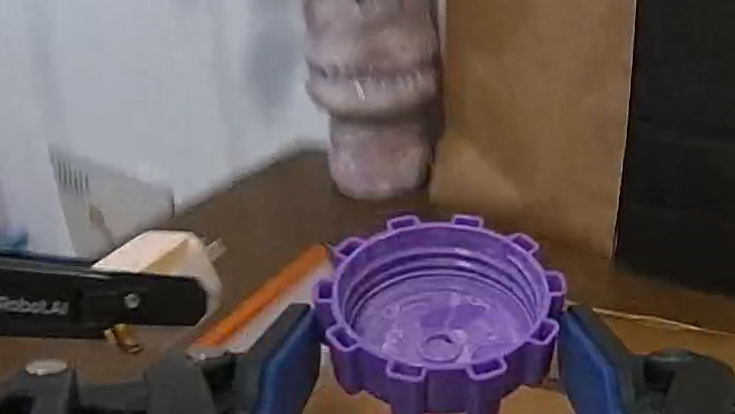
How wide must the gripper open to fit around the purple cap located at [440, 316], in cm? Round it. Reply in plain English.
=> Width-wise, the purple cap located at [440, 316] comes in at 5 centimetres.
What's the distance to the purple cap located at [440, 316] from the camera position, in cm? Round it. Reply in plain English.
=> The purple cap located at [440, 316] sits 15 centimetres from the camera.
